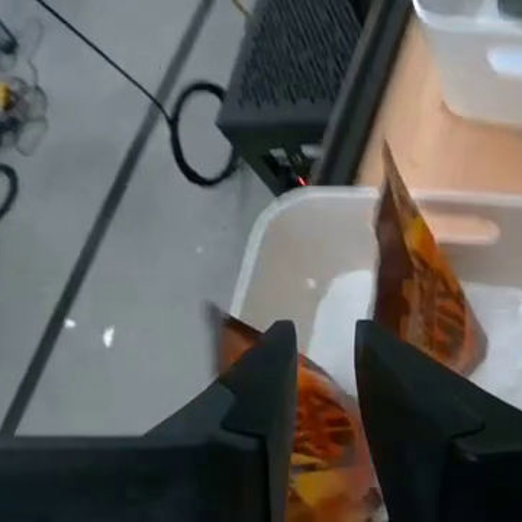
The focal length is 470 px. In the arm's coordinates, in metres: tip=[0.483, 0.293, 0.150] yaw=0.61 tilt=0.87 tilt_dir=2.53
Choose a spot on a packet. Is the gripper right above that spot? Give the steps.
Packet: pixel (411, 254)
Spot straight below the gripper: (413, 424)
Gap right in the image ≈ 0.019 m
Gap up in the image ≈ 0.038 m
Image right, in the arm's axes = (cos(yaw), sin(yaw)) = (cos(0.61), sin(0.61)) = (0.820, 0.573)
Image up, in the arm's axes = (-sin(yaw), cos(yaw)) = (-0.573, 0.820)
Move = gap right × image right + gap up × image up = 0.019 × (0.820, 0.573) + 0.038 × (-0.573, 0.820) = (-0.006, 0.042) m
Goal = tip + move = (0.483, 0.293) + (-0.006, 0.042) = (0.477, 0.335) m
Distance to move = √((-0.006)² + 0.042²) = 0.042 m
Lined up (within 0.02 m)? 0.042 ≥ 0.02, so no
